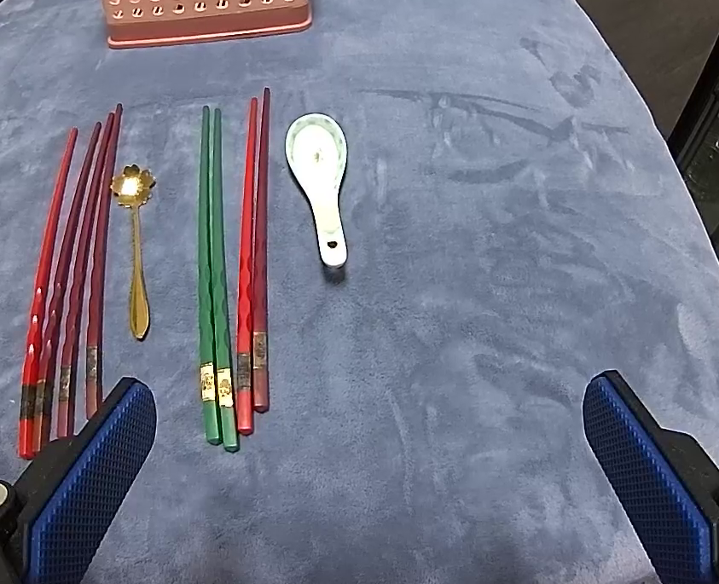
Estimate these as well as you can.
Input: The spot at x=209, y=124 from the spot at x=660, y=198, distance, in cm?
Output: Around 32.4 centimeters, point to point.
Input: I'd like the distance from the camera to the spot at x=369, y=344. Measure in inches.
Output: The spot at x=369, y=344 sits about 10.4 inches away.
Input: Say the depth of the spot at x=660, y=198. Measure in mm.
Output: Approximately 328 millimeters.
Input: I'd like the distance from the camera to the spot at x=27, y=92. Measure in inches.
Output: 14.5 inches from the camera.
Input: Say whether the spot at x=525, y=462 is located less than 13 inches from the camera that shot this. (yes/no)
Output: Yes
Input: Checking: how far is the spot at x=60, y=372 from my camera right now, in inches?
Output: 9.6 inches.
